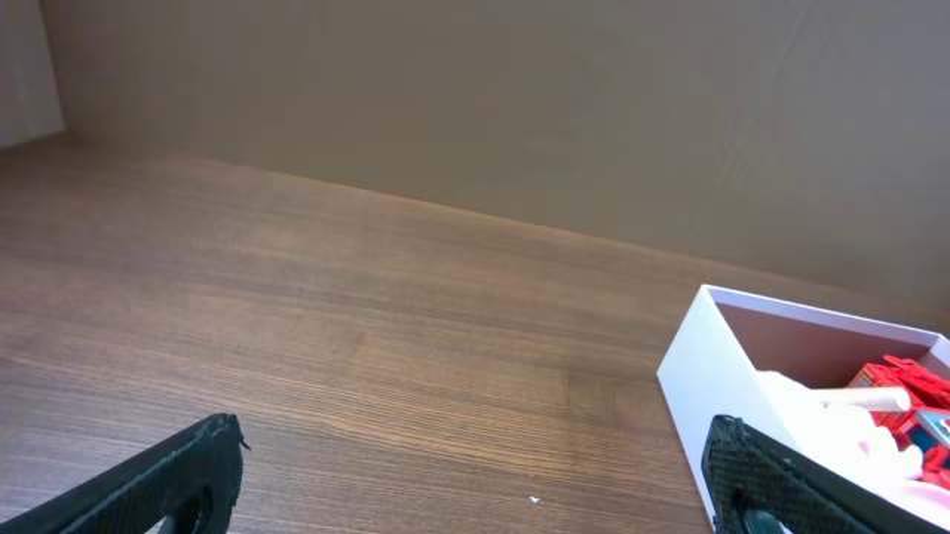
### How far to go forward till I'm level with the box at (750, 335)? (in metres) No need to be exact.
0.24

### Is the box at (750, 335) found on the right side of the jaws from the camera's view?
yes

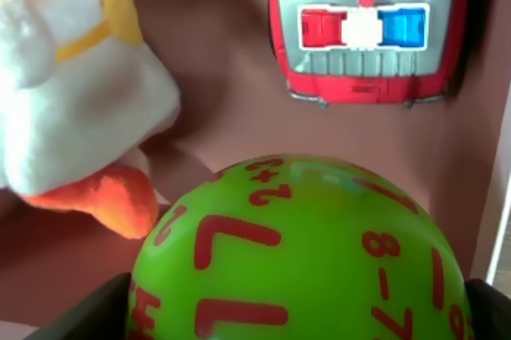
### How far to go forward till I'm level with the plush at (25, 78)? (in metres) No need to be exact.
0.05

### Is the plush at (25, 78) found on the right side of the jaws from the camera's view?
no

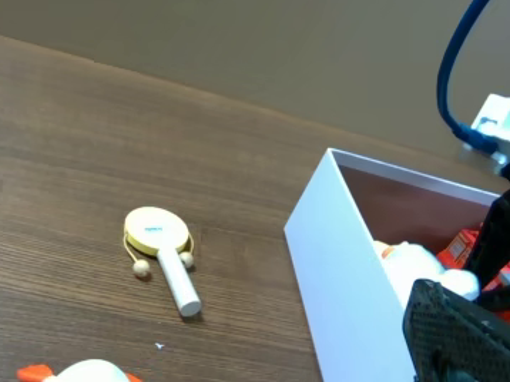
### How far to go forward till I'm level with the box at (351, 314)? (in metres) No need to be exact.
0.13

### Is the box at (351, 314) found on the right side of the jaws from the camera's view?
yes

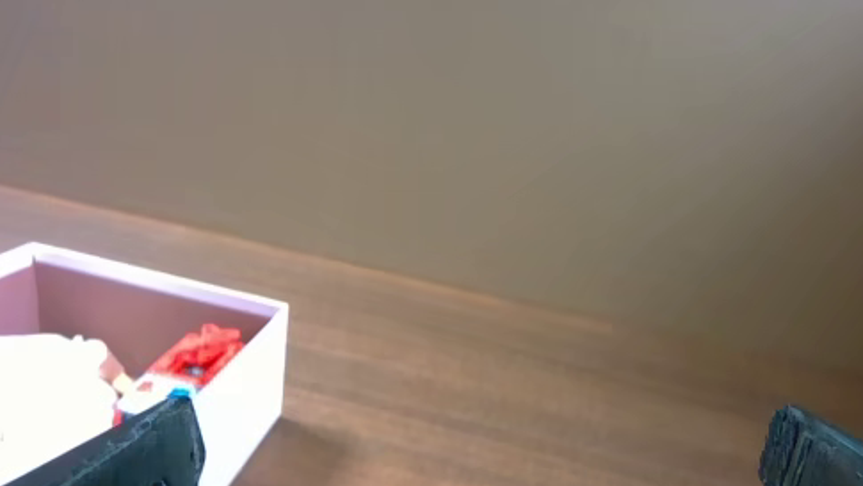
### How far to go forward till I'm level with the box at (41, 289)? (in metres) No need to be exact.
0.27

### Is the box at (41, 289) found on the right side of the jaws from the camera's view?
no

